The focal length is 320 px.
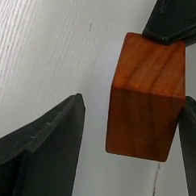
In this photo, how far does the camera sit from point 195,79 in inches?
17.74

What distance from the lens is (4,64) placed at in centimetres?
37.9

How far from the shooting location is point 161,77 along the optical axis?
132mm

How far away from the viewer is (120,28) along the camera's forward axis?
42.5cm

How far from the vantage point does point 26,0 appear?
39.0 centimetres

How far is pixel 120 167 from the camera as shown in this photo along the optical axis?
0.412m

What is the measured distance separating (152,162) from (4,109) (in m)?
0.198

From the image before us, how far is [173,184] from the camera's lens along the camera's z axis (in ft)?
1.403

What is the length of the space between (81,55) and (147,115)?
28.3 centimetres

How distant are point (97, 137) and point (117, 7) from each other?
176 millimetres

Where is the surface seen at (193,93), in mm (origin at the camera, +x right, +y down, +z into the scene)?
(139, -7, 448)

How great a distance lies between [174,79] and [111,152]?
0.153ft

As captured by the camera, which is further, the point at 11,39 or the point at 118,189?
the point at 118,189

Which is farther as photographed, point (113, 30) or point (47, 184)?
point (113, 30)

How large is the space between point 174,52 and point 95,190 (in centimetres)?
29.2

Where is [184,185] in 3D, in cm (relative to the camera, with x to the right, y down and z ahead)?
(11.8, 12.0, 43.2)

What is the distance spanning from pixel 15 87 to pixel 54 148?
28.9cm

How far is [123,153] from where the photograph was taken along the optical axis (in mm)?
152

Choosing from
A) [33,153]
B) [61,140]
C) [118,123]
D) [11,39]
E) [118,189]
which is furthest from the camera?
[118,189]

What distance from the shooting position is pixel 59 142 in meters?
0.110

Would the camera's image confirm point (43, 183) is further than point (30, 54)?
No

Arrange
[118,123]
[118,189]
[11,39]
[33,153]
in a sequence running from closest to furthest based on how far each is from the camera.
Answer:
[33,153]
[118,123]
[11,39]
[118,189]

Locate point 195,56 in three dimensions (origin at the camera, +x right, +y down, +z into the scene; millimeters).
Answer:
(145, -61, 453)
